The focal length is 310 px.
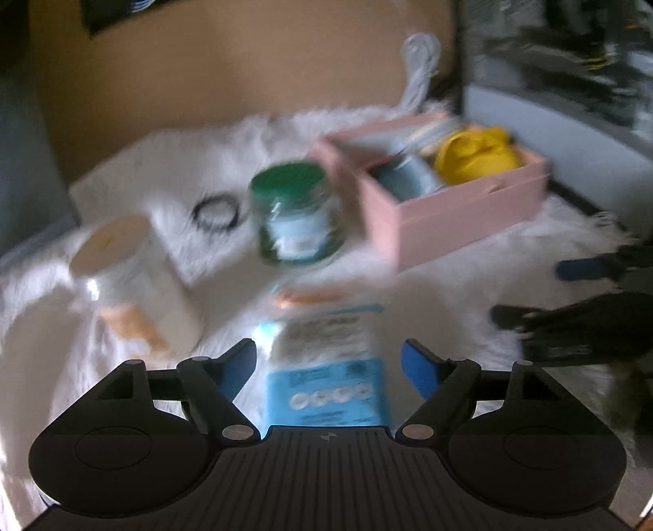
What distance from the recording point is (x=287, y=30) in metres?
0.29

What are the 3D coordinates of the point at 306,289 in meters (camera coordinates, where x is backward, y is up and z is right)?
(-0.257, -0.013, -0.019)

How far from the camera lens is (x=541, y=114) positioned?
287 mm

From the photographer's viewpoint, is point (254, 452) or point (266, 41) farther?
point (266, 41)

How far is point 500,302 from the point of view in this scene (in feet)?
0.75

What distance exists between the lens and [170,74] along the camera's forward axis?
268mm

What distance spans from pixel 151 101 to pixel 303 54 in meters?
0.20

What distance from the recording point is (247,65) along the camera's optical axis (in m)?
0.30

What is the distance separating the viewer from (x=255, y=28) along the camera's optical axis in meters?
0.27

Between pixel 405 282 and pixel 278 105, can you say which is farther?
pixel 278 105

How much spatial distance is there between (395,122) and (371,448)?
0.38 meters

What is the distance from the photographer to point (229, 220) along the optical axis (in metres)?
0.34

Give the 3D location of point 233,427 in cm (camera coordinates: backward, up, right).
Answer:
(-6.2, -3.6, -2.2)

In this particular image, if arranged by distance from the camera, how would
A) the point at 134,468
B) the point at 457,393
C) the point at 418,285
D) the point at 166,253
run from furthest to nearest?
the point at 418,285
the point at 166,253
the point at 457,393
the point at 134,468

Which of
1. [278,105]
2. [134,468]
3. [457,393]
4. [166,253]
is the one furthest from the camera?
[278,105]

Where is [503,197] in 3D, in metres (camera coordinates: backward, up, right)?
(-0.250, 0.074, 0.168)

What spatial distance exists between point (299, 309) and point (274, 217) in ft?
0.25

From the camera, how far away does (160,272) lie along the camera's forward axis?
0.18 m

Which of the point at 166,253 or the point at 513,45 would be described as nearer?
the point at 166,253

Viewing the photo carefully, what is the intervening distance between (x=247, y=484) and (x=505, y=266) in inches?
11.15

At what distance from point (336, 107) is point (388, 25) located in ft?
0.52

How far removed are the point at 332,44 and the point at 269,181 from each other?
25.7cm

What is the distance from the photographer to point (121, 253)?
0.16 metres
